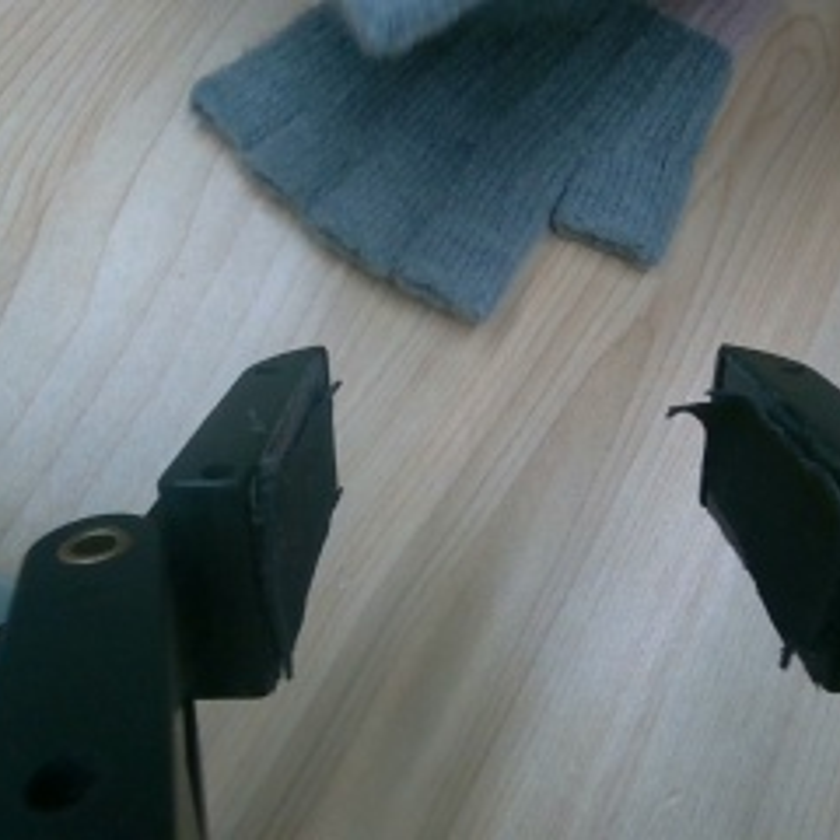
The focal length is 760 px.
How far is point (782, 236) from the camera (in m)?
0.198
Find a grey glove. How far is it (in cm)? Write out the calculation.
Pixel: (474, 134)
Edges: (239, 162), (694, 162)
Apparent size = 694 − 239 = 455 px
True size ≈ 11.5 cm
Distance from the camera = focal length × true size ÷ apparent size = 760 × 11.5 ÷ 455 = 19.2 cm
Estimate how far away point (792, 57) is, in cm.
22.0
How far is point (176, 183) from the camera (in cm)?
18.2
